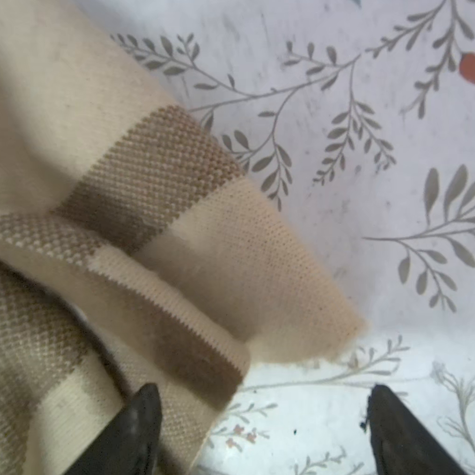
**Question:** is the brown cloth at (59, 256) on the gripper's right side
Format: JSON
**Answer:** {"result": false}

